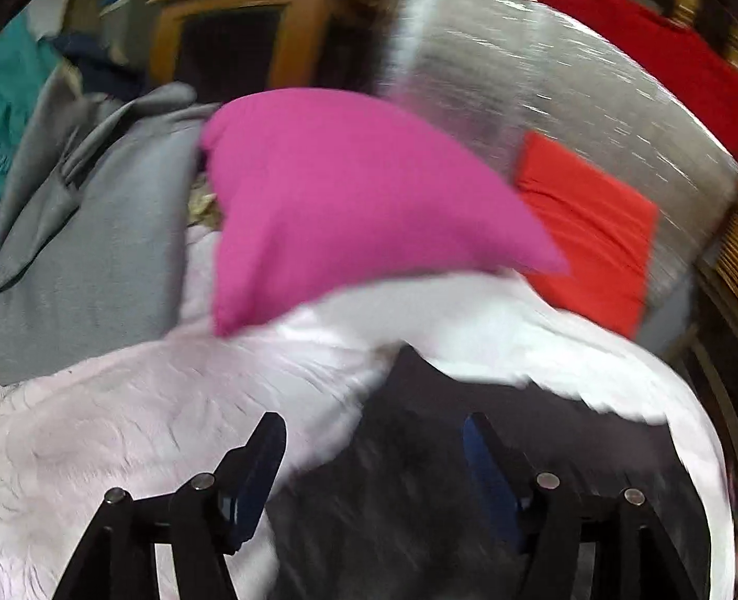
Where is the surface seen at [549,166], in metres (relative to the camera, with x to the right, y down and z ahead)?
(0.380, -0.296, 0.567)

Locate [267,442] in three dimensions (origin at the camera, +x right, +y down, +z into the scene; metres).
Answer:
(-0.032, 0.044, 0.090)

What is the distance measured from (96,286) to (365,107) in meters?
0.336

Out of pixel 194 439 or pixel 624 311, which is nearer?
pixel 194 439

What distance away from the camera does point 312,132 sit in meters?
0.242

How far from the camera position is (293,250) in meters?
0.215

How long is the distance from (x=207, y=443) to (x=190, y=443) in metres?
0.016

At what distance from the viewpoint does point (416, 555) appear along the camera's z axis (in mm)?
172

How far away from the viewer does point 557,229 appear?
1.824 feet

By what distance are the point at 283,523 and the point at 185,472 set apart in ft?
0.295

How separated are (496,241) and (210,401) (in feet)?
1.005

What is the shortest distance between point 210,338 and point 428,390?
237mm

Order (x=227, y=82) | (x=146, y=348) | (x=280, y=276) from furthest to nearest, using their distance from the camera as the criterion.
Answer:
(x=227, y=82) > (x=146, y=348) > (x=280, y=276)

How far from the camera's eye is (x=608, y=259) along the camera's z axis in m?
0.540

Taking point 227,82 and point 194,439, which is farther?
point 227,82

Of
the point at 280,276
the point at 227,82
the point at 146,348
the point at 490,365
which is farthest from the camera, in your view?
the point at 227,82

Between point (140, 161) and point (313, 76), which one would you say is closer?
point (140, 161)

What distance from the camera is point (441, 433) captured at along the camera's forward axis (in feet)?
0.841

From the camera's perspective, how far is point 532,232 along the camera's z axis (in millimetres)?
322

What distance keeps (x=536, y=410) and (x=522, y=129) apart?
1.982 ft

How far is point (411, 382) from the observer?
31.2 cm

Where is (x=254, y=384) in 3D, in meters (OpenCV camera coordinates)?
(-0.111, 0.080, 0.288)

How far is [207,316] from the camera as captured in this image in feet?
1.094
